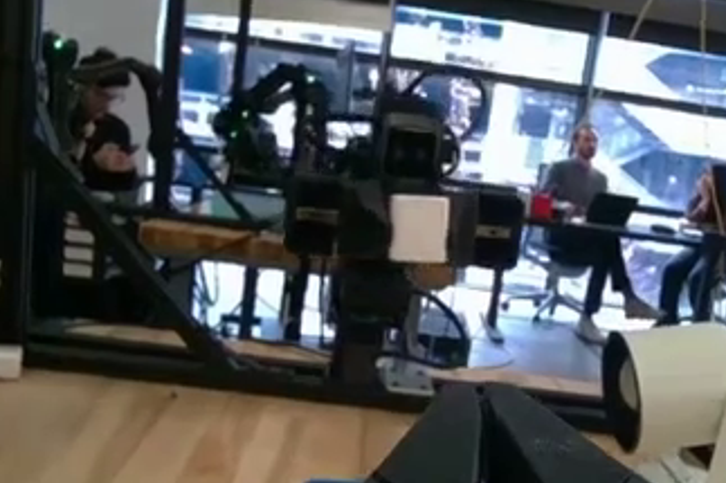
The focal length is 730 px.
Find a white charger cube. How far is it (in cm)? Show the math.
Position in the image: (419, 212)
Edges: (419, 196), (419, 261)
Apparent size = 261 - 196 = 65 px
True size ~ 5.1 cm
Depth = focal length * true size / apparent size = 730 * 5.1 / 65 = 57.3 cm
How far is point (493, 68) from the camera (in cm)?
426.4
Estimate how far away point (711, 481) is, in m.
0.617
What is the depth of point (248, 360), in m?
0.792
